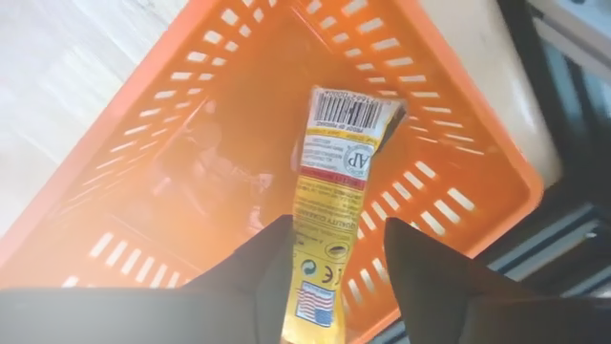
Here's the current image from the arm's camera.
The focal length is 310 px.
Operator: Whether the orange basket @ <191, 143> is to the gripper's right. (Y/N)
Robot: N
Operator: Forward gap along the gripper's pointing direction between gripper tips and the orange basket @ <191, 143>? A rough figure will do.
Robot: About 51 mm
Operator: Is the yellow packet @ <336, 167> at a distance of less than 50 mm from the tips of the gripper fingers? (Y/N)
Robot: Y
